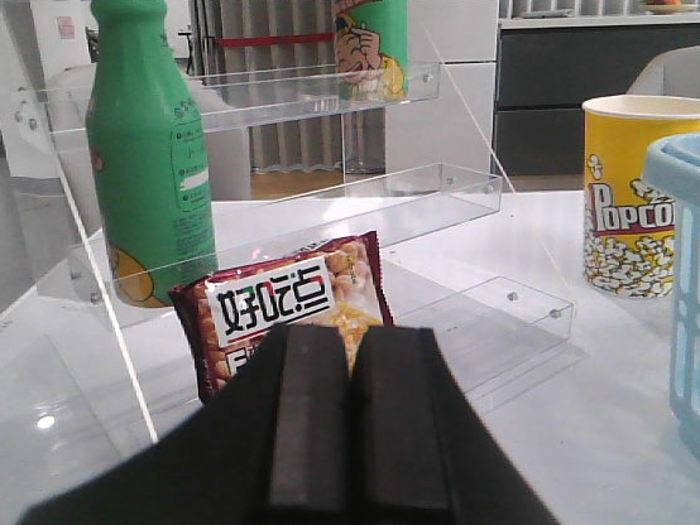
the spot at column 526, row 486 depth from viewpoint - 76 millimetres
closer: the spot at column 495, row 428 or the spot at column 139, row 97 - The spot at column 139, row 97
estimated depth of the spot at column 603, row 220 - 580 millimetres
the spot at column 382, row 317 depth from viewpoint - 421 millimetres
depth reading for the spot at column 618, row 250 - 581 millimetres
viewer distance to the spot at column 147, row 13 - 335 millimetres
